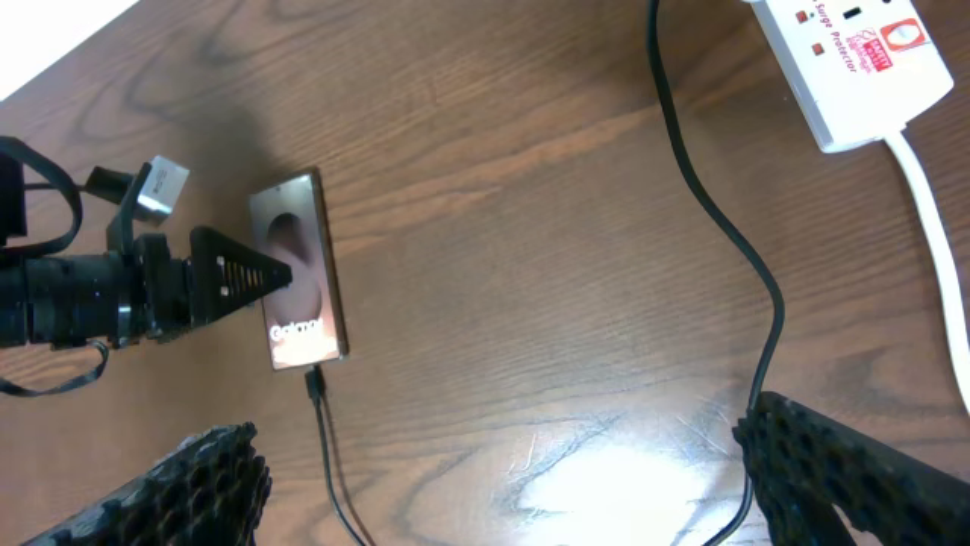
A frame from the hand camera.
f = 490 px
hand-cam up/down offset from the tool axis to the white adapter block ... 6 centimeters up
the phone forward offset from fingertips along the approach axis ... 30 centimeters
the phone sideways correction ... 16 centimeters left
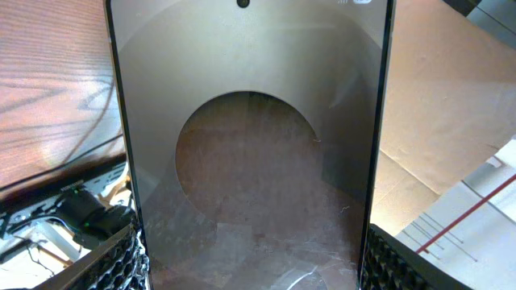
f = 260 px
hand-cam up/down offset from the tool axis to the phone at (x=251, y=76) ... 6 centimeters up
